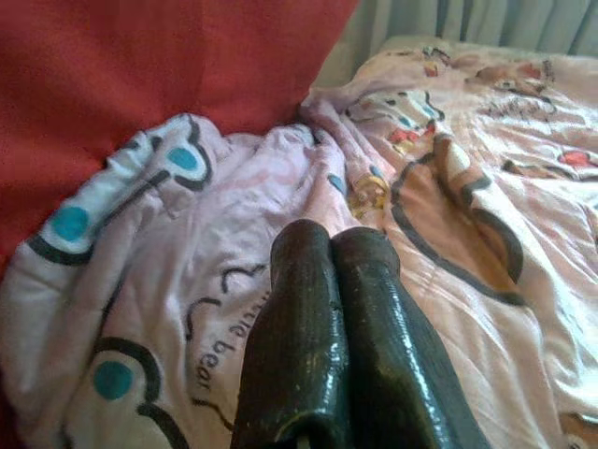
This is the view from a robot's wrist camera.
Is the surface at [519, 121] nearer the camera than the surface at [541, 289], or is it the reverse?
The surface at [541, 289].
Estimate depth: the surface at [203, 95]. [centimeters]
40.3 cm.
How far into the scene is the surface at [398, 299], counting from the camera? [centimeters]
6.5 cm.
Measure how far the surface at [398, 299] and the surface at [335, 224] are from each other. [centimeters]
25.5 cm.
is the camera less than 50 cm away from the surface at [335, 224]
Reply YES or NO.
YES.
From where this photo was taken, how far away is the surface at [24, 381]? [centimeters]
25.7 cm.
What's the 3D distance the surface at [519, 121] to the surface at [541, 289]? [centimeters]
60.2 cm.
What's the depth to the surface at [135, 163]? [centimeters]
31.0 cm.
